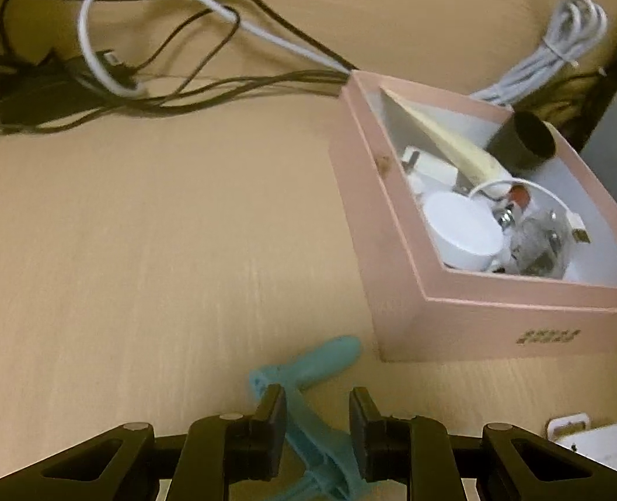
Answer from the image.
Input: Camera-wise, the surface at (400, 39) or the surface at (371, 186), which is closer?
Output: The surface at (371, 186)
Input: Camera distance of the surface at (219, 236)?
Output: 0.258 metres
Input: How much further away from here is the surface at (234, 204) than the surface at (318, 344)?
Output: 0.059 metres
